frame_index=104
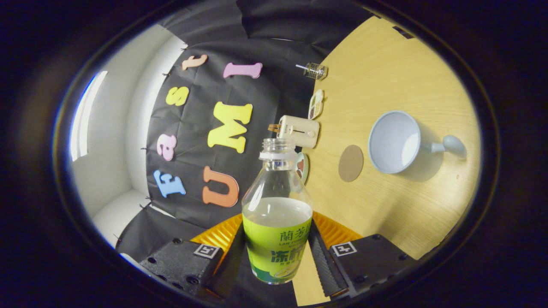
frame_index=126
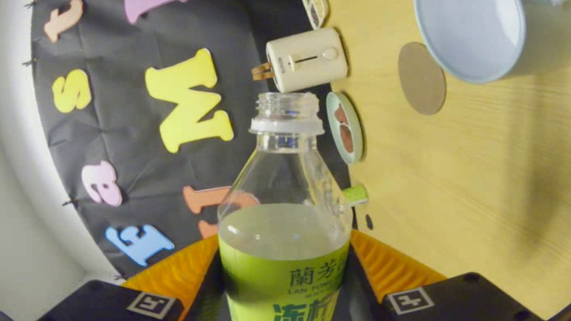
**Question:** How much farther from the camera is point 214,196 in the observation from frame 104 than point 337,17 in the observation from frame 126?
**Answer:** 423mm

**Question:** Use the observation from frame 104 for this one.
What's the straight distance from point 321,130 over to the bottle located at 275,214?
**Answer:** about 511mm

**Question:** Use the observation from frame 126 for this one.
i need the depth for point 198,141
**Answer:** about 866mm

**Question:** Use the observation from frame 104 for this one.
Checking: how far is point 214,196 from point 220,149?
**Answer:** about 400mm

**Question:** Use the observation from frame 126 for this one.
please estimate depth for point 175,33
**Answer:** about 723mm

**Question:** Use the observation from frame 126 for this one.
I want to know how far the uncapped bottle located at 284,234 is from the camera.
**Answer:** about 89mm

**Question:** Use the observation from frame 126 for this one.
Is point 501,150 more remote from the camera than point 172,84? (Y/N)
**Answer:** N

